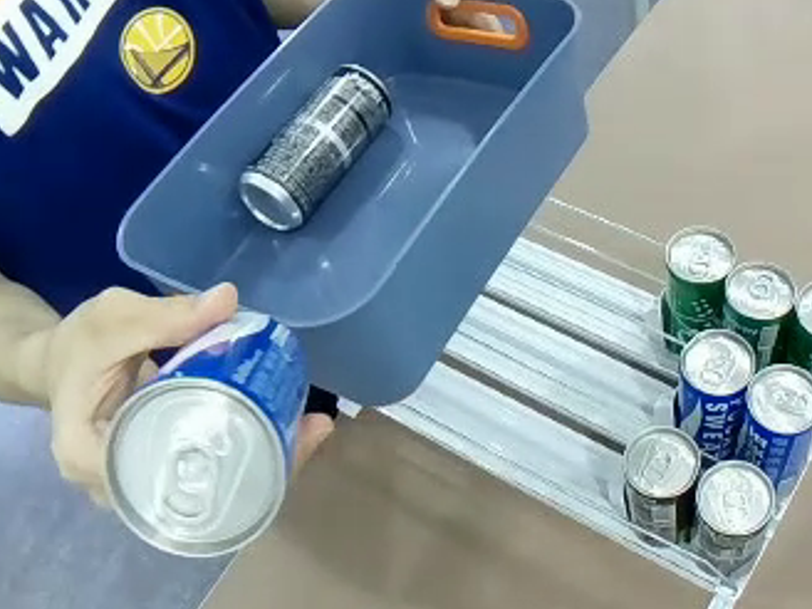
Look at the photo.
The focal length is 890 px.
> Measured against the blue can located at (716, 362), does the black can located at (347, 110) sit left or right in the frame?
A) left B) right
A
> Direction check: does moving the blue-and-white can located at (781, 394) to the black can located at (347, 110) mean going left or right in the image?
A) left B) right
A
> In the image, does the blue-and-white can located at (781, 394) appear up or down from the black can located at (347, 110)?
A) up B) down
B
